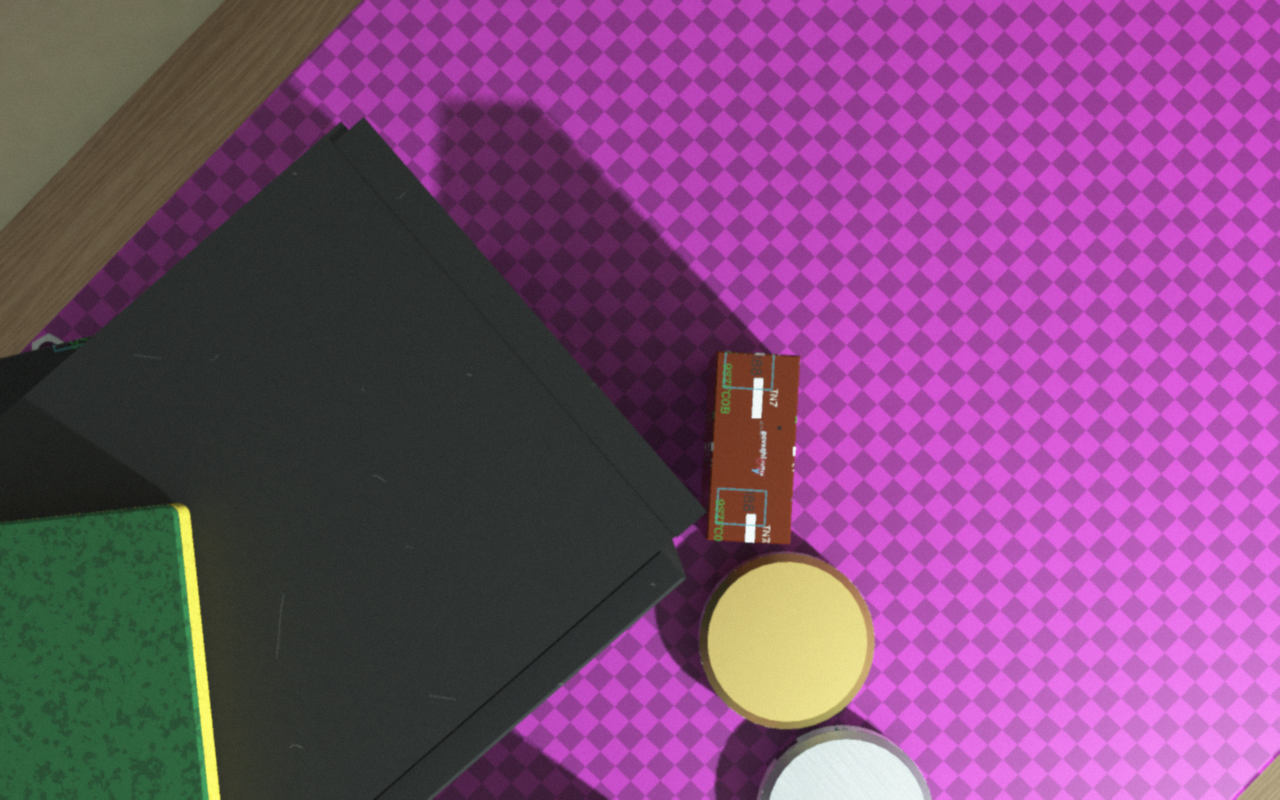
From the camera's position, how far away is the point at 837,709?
1.47 metres

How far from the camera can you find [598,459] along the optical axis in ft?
2.95

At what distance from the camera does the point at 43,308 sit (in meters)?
2.44

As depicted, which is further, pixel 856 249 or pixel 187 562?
pixel 856 249

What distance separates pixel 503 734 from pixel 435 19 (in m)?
0.66

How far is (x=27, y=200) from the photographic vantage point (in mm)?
2438

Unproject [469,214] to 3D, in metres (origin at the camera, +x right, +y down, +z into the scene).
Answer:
(-0.084, -0.092, 1.503)

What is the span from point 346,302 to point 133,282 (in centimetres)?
62.4

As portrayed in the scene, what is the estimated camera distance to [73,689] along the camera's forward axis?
87.2cm

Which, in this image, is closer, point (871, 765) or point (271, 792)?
point (271, 792)

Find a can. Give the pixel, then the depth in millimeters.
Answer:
(786,640), 1465 millimeters

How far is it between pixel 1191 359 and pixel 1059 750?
204 mm

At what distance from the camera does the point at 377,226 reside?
2.957ft

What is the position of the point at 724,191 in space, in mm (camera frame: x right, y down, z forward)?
(42, -103, 1503)

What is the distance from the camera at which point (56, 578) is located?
873mm

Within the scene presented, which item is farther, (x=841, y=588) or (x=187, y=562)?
(x=841, y=588)

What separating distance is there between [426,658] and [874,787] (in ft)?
1.97

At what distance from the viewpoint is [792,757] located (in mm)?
1465
